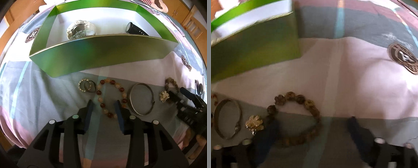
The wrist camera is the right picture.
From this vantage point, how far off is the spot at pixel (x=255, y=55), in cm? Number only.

13.6

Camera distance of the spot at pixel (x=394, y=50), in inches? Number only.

6.3

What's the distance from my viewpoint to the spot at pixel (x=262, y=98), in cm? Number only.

13.3

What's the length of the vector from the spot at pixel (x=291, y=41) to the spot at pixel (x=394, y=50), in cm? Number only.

17.8

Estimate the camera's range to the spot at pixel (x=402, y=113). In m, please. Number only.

0.108

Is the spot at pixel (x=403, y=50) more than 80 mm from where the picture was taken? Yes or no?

yes

